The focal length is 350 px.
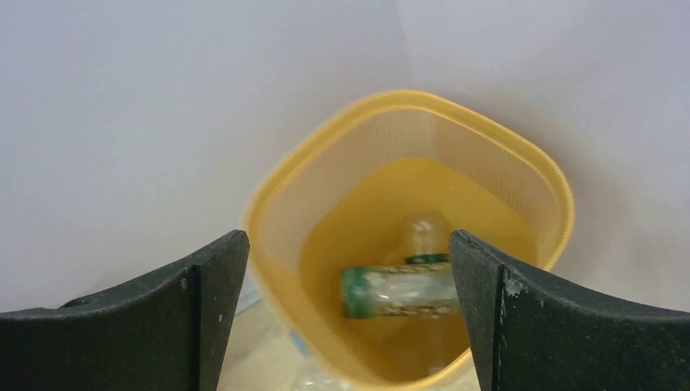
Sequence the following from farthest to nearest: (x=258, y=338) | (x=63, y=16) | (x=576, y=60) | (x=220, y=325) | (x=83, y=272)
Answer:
(x=258, y=338) > (x=83, y=272) > (x=63, y=16) > (x=576, y=60) > (x=220, y=325)

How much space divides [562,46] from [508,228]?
8.59 inches

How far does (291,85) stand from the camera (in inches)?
15.88

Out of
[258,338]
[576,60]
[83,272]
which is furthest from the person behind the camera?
[258,338]

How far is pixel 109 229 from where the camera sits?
0.42m

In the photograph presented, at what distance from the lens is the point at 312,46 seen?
38.5 cm

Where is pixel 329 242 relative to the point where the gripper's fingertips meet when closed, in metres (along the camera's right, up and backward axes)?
(-0.028, -0.039, -0.309)

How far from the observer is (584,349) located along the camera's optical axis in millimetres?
64

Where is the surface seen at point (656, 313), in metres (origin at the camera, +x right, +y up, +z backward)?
(0.054, -0.020, -0.061)

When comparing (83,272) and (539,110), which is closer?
(539,110)

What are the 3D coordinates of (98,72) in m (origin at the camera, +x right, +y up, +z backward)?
(-0.229, 0.115, -0.314)

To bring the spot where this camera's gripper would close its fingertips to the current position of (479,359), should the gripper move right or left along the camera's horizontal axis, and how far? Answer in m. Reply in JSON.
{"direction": "right", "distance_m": 0.044}

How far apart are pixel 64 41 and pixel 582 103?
16.19 inches

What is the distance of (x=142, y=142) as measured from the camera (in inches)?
14.52

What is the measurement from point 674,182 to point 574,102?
7.9 cm

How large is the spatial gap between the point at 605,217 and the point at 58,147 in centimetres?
50.0

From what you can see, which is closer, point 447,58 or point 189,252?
point 447,58

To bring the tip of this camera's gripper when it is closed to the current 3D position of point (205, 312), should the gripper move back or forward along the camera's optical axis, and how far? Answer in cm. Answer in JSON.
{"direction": "back", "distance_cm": 4.3}

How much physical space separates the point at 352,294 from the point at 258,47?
0.29 m

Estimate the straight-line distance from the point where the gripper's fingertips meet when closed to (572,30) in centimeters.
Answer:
19.5

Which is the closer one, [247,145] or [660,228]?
[660,228]

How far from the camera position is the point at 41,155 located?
0.33 m

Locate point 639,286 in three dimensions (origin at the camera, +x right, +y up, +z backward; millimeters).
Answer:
(252, -75, -302)

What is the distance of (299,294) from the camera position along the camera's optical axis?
0.36 m

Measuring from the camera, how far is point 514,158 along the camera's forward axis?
312mm

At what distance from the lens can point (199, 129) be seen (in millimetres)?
389

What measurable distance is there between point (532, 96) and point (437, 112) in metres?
0.10
